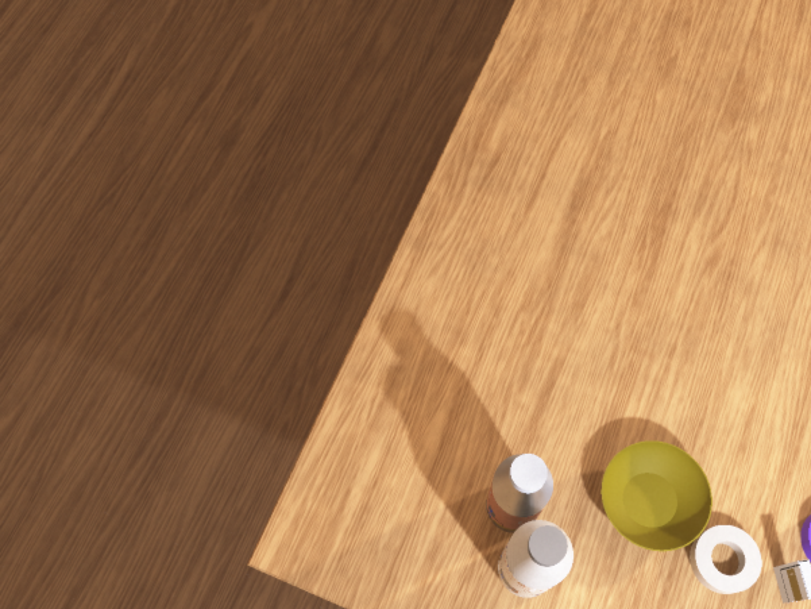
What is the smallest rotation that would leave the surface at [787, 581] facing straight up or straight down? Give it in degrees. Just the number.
90
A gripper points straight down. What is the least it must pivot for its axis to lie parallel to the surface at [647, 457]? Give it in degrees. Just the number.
47
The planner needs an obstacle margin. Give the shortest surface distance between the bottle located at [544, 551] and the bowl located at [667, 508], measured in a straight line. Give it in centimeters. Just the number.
6.0
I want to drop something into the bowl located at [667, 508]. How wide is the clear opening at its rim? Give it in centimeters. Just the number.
10.3
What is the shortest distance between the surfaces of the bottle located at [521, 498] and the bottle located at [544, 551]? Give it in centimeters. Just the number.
0.7
